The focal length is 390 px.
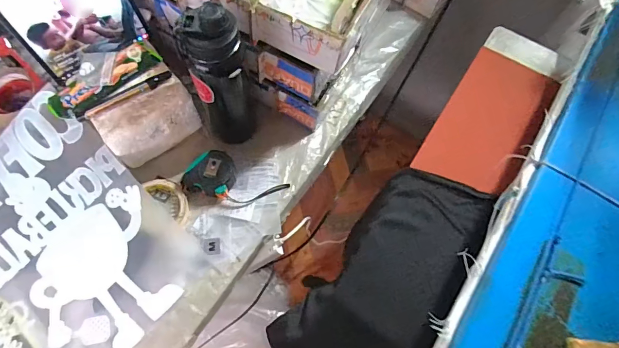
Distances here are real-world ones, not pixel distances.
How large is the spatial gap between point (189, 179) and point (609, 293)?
525 millimetres

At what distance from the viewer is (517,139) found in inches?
21.72

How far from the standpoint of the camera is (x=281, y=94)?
0.629m

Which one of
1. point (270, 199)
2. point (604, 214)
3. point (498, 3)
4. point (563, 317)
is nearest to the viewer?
point (563, 317)

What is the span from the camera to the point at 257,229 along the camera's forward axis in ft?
2.003

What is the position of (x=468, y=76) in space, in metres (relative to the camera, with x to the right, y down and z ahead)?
(0.238, -0.147, 0.577)

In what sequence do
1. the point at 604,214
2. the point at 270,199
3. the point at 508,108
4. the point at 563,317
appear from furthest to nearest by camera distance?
the point at 270,199, the point at 508,108, the point at 604,214, the point at 563,317

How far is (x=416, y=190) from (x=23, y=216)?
1.839 ft

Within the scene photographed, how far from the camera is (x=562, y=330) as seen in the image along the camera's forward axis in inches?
13.71

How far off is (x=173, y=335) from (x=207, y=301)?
6.2 cm

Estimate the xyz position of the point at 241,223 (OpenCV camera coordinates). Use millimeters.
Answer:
(-109, 77, 613)

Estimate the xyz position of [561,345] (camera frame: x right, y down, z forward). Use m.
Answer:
(0.213, 0.145, 0.344)

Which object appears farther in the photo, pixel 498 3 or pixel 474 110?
pixel 498 3

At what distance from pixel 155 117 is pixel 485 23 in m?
0.752

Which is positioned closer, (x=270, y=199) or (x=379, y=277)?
(x=379, y=277)

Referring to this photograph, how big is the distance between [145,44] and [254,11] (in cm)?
20.7

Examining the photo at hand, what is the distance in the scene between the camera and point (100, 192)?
567 mm

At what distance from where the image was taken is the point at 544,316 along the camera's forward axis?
0.352m

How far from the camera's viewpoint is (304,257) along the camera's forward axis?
1.324 m

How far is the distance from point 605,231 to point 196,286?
19.78 inches

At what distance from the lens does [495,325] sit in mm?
348

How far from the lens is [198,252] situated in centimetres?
59.3

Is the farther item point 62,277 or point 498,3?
point 498,3
